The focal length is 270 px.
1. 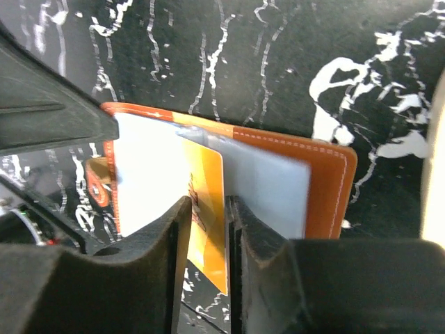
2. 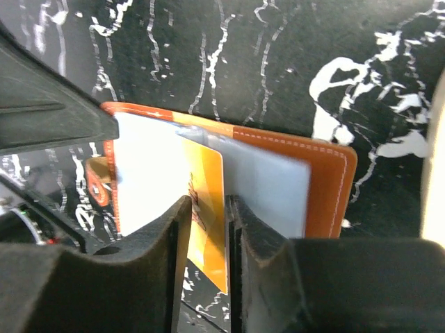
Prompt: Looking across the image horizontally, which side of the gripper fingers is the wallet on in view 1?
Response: right

